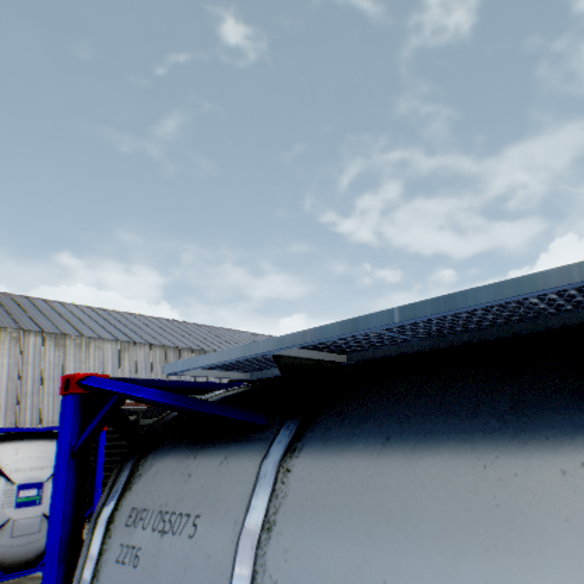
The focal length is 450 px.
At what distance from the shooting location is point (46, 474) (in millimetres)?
10672

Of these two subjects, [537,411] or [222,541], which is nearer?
[537,411]

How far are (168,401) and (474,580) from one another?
195cm

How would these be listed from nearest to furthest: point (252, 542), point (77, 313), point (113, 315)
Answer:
point (252, 542) < point (77, 313) < point (113, 315)

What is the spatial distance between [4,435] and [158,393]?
386 inches

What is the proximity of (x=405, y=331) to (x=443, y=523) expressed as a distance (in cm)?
82

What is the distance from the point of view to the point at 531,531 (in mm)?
1120

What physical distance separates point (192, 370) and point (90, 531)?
44.7 inches

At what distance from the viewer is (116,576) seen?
7.93 ft

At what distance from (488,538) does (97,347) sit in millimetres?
43135

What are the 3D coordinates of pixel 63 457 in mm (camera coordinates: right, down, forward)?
(-1432, 1076, 3046)

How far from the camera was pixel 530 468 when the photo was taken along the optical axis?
121 cm

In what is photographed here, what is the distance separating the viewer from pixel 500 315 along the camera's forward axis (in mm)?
1669

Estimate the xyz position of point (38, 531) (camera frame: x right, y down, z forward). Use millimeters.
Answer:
(-5395, 5249, 10321)

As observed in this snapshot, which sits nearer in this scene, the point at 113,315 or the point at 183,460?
the point at 183,460

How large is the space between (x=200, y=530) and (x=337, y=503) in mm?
803

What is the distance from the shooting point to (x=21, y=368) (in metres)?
36.0

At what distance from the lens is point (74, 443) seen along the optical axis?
3046 mm

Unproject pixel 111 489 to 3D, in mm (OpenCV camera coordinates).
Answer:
(-1093, 1236, 2891)

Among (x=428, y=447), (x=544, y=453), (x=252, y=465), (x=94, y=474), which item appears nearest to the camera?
(x=544, y=453)

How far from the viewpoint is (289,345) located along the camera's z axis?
1.96m

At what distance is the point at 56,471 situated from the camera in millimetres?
3082
